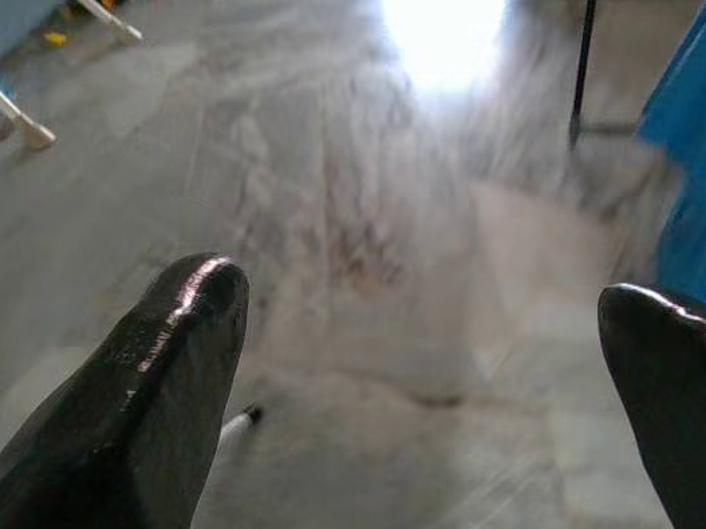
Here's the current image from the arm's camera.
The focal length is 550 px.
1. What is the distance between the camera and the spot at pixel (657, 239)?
Close to 1009 mm.
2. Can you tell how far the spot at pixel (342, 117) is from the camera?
The depth is 1370 mm.
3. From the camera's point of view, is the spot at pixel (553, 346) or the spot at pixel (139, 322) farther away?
Probably the spot at pixel (553, 346).
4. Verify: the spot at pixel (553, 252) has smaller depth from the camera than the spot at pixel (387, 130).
Yep.
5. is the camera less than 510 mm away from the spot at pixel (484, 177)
Nope.
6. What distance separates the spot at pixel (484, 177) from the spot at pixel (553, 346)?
approx 434 mm
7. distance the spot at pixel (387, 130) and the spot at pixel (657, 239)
approx 648 mm
